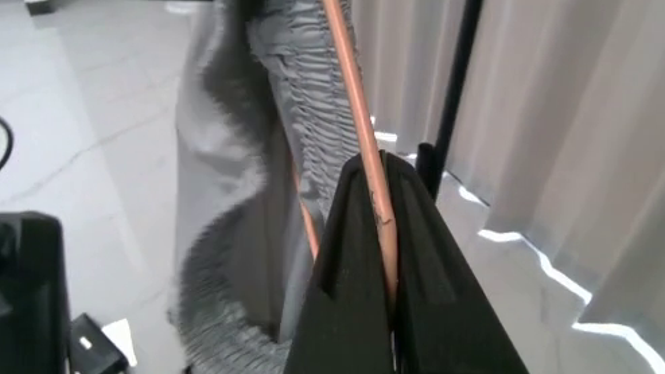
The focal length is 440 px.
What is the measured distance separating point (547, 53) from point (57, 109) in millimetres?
2141

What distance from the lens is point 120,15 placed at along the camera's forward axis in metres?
3.06

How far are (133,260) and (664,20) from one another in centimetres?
156.5

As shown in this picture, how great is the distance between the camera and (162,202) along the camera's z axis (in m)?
1.61

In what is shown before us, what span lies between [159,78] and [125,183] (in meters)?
0.87

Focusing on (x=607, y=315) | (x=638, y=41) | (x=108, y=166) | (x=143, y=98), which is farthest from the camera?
(x=143, y=98)

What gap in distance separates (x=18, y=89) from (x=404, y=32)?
2.01m

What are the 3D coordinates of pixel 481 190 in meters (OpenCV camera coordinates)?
(0.552, 0.011, 1.608)

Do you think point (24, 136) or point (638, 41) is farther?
point (24, 136)

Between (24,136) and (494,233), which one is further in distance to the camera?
(24,136)

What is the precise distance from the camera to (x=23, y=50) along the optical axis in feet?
8.60

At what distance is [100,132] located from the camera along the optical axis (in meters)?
1.95

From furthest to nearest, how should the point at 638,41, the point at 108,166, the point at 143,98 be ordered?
the point at 143,98 → the point at 108,166 → the point at 638,41

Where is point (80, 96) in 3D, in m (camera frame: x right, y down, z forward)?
(-1.279, -0.461, 2.197)

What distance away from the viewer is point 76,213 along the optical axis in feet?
5.14

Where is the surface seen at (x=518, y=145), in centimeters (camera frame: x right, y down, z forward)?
(56.3, -12.5, 130.1)

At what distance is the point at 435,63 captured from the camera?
1.55 metres

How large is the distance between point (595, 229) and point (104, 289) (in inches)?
56.95

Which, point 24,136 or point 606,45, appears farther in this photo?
point 24,136

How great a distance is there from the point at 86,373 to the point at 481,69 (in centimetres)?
144.3

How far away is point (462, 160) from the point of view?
1.67 meters

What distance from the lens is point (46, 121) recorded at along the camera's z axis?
2.02 m

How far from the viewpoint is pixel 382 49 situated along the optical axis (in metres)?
1.79
